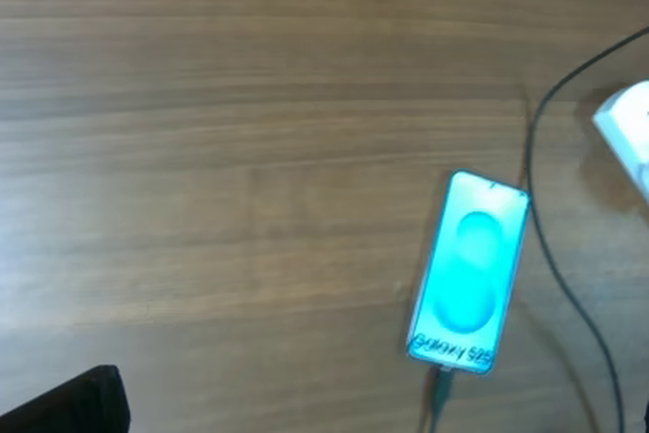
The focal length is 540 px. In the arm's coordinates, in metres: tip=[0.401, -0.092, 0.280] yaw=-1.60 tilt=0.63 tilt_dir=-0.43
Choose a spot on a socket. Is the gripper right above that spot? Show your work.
Socket: at (638, 120)
Going straight down, the gripper lands at: (275, 299)
Gap right in the picture ~ 0.292 m
Gap up in the picture ~ 0.148 m
Picture right, in the arm's axes = (cos(yaw), sin(yaw)) = (cos(-1.60), sin(-1.60)) = (-0.029, -1.000)
Picture up, in the arm's axes = (-sin(yaw), cos(yaw)) = (1.000, -0.029)
Move = gap right * picture right + gap up * picture up = 0.292 * (-0.029, -1.000) + 0.148 * (1.000, -0.029) = (0.140, -0.296) m
Target = tip + move = (0.401, -0.092) + (0.140, -0.296) = (0.541, -0.388) m
Length of the move = sqrt(0.140**2 + (-0.296)**2) = 0.327 m
Lined up (within 0.02 m)? 0.327 >= 0.02, so no
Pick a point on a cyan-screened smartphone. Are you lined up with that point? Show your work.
Cyan-screened smartphone: at (468, 278)
Going straight down, the gripper lands at: (275, 299)
Gap right in the picture ~ 0.145 m
Gap up in the picture ~ 0.014 m
Picture right, in the arm's axes = (cos(yaw), sin(yaw)) = (cos(-1.60), sin(-1.60)) = (-0.029, -1.000)
Picture up, in the arm's axes = (-sin(yaw), cos(yaw)) = (1.000, -0.029)
Move = gap right * picture right + gap up * picture up = 0.145 * (-0.029, -1.000) + 0.014 * (1.000, -0.029) = (0.010, -0.145) m
Target = tip + move = (0.401, -0.092) + (0.010, -0.145) = (0.411, -0.237) m
Length of the move = sqrt(0.010**2 + (-0.145)**2) = 0.145 m
Lined up (within 0.02 m)? 0.145 >= 0.02, so no
